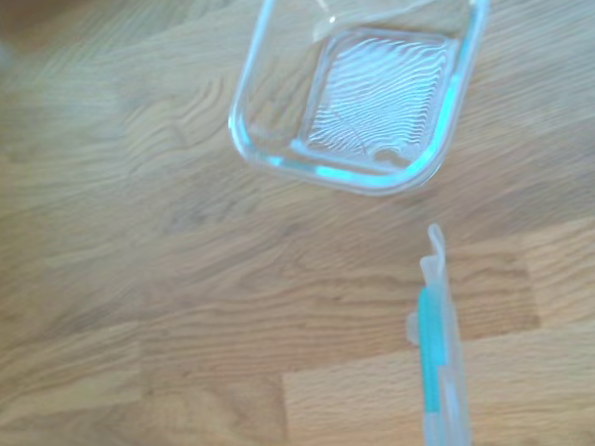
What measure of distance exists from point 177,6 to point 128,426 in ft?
0.981

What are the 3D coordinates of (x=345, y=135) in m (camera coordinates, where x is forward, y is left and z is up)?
(0.385, -0.030, 0.055)

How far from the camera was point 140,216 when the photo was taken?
436mm

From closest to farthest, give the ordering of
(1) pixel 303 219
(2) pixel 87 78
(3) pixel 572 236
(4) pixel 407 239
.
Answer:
(3) pixel 572 236 → (4) pixel 407 239 → (1) pixel 303 219 → (2) pixel 87 78

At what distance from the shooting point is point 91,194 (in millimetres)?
457

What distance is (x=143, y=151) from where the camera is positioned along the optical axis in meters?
0.446

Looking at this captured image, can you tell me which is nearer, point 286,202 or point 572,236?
point 572,236

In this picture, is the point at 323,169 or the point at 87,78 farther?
the point at 87,78

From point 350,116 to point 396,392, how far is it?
0.170 metres

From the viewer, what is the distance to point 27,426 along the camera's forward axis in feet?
1.438

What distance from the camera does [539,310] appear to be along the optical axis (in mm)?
320

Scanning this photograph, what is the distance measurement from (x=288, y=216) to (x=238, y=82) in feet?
0.348

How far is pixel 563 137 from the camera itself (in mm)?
332

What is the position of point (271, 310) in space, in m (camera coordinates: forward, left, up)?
(0.382, 0.016, -0.054)

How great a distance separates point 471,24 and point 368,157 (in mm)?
100

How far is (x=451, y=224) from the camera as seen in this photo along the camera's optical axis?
34.8cm

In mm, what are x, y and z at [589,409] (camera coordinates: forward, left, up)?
(302, -144, -92)

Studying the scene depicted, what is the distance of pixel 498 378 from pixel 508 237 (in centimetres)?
7.6

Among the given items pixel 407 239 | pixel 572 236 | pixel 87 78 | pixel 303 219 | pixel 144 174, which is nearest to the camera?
pixel 572 236

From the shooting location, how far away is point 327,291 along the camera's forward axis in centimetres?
37.0

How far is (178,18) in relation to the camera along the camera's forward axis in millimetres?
458

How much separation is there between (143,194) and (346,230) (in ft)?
0.510

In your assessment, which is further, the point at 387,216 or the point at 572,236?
the point at 387,216
